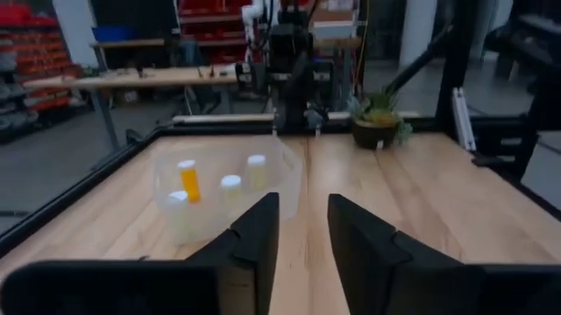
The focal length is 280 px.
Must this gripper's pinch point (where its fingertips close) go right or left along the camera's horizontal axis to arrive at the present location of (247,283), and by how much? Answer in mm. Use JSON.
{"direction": "left", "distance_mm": 17}

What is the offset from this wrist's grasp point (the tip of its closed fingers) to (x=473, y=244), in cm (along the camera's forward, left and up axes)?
(23.5, -22.4, -8.5)

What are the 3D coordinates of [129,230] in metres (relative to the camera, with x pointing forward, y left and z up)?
(0.394, 0.214, -0.099)

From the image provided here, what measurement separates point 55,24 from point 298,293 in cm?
512.7

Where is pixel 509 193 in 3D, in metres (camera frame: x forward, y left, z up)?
(0.440, -0.357, -0.053)

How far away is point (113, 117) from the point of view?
3.831 metres

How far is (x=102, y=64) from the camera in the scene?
394.0cm

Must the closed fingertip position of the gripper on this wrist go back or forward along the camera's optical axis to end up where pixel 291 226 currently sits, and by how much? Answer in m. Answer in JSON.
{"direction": "forward", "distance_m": 0.282}

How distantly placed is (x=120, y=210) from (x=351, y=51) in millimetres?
2168

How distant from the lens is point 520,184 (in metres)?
0.463

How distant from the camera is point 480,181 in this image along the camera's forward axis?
0.477 meters

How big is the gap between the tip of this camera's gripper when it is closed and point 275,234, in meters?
0.025

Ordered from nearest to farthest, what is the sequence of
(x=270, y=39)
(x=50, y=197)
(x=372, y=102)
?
(x=270, y=39) → (x=372, y=102) → (x=50, y=197)

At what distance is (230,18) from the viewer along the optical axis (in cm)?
400.0

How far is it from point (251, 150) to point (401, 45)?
5066 mm

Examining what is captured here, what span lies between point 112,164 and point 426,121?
2.410 ft

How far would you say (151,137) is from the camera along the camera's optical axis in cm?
71.2

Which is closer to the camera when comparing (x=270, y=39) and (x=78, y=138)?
(x=270, y=39)

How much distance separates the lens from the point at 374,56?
4.976 meters

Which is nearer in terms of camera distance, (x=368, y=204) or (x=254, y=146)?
(x=368, y=204)

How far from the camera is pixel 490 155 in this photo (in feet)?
2.249

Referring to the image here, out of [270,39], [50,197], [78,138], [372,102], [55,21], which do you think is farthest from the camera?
[55,21]

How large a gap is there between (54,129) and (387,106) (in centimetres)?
445.6

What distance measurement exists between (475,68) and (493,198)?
19.286 feet

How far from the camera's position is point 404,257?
0.060 m

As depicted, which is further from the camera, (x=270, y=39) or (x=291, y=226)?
(x=270, y=39)

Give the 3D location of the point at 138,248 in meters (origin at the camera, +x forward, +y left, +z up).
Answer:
(0.359, 0.184, -0.113)
